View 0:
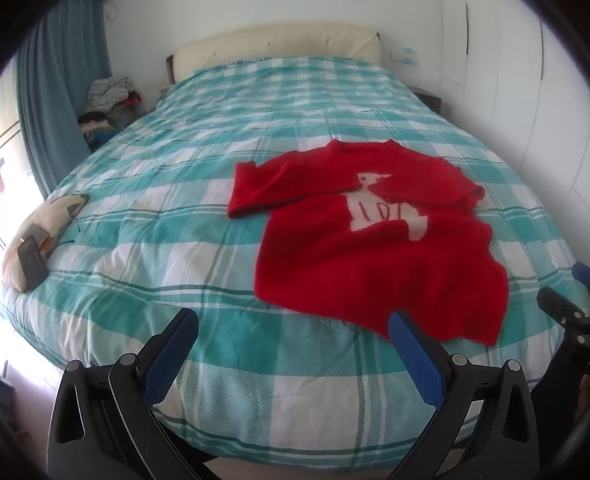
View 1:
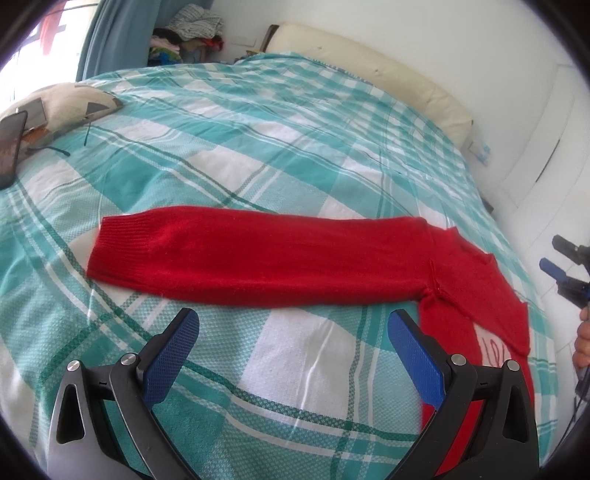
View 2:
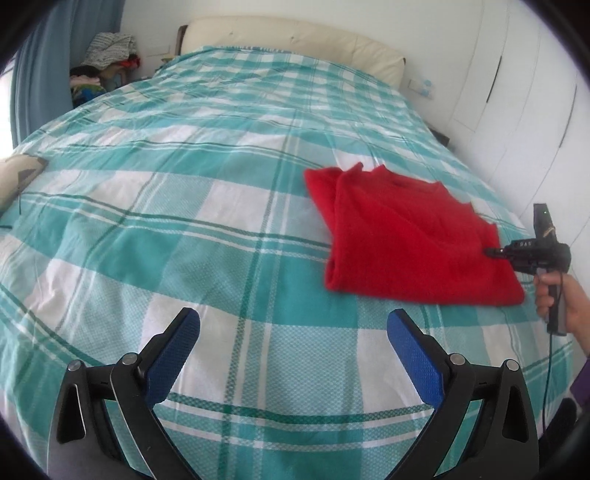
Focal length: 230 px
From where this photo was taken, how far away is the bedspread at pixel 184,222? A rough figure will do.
0.23 m
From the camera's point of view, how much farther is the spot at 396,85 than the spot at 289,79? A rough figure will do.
0.22 m
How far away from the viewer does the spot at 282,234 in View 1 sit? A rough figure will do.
0.21 m
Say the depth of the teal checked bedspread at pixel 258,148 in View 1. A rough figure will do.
0.32 m
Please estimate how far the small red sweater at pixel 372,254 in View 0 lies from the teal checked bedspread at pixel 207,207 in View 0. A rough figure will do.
0.29 m
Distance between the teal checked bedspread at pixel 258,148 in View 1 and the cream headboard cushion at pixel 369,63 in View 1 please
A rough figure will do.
1.48 m
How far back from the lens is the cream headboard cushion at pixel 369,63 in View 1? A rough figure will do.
1.12 m
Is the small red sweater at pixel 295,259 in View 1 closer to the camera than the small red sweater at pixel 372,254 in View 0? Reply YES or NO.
YES
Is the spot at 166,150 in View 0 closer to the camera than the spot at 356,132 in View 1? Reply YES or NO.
YES
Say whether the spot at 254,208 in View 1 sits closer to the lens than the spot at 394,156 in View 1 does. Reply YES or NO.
YES
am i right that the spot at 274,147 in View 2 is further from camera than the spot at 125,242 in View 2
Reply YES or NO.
YES
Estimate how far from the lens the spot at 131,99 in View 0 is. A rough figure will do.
1.44 m
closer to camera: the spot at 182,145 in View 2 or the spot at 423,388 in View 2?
the spot at 423,388 in View 2
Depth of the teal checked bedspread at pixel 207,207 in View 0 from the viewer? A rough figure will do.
0.38 m
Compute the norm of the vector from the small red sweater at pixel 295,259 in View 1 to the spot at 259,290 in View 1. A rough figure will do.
0.05 m
